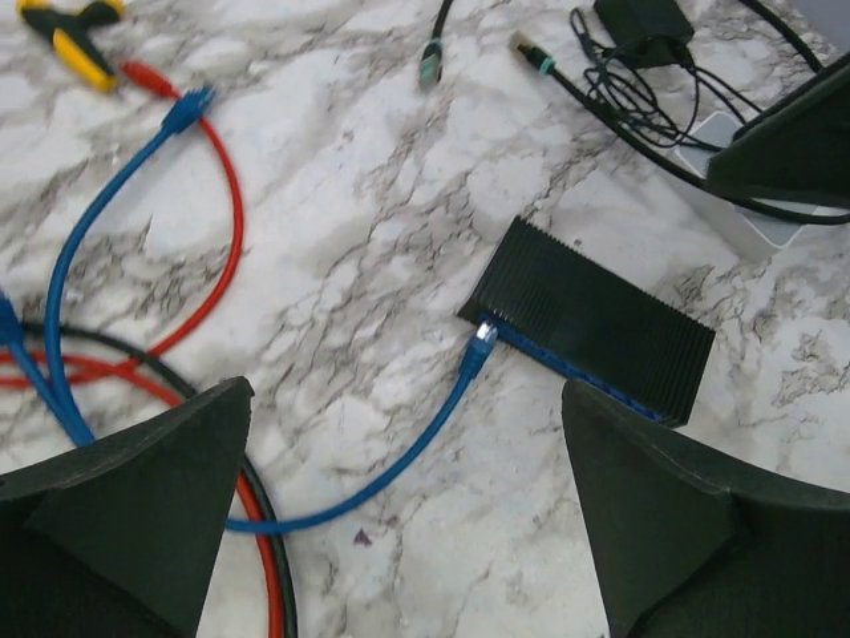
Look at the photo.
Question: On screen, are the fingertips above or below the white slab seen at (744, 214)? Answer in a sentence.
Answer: The fingertips appear below the white slab seen at (744, 214) in the shot.

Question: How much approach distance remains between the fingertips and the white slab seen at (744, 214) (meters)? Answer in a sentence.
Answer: Along the tool axis, the white slab seen at (744, 214) sits beyond the tool tip by 0.206 m.

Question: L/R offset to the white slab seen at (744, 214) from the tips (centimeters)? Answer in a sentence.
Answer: The side-to-side move that centers the gripper on the white slab seen at (744, 214) is 22.5 cm to the right.

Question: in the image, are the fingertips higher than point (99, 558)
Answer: Yes.

